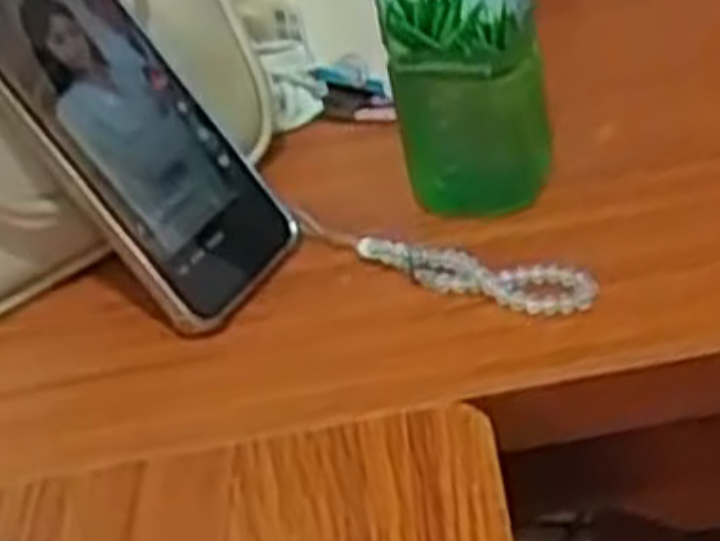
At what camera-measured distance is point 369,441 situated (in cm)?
47.7

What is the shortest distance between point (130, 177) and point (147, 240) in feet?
0.089

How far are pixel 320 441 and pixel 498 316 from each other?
3.71 inches

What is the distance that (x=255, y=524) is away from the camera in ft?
1.490

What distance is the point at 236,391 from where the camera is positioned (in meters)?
0.514

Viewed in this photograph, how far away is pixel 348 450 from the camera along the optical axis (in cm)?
47.4

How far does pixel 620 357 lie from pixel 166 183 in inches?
8.03

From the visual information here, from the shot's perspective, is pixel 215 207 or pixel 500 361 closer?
pixel 500 361

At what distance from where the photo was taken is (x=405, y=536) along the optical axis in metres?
0.436

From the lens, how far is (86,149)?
0.549m

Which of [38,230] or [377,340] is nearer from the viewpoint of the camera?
[377,340]

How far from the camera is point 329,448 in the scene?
1.567 ft

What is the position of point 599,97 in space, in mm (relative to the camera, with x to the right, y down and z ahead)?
(121, -87, 650)

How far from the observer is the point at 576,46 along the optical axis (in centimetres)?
70.5

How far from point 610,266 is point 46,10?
25.6 cm

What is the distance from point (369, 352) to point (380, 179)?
16.2cm

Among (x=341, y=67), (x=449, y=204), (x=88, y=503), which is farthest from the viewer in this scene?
(x=341, y=67)

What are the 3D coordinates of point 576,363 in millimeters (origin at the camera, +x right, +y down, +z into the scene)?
(82, 35, 495)

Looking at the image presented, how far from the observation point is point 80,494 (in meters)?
0.489

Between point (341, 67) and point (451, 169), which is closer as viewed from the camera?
point (451, 169)

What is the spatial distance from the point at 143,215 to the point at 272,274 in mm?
64

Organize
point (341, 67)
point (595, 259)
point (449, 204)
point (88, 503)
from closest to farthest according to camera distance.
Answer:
point (88, 503), point (595, 259), point (449, 204), point (341, 67)

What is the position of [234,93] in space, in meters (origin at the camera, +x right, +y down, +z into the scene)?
(-0.062, -0.088, 0.656)
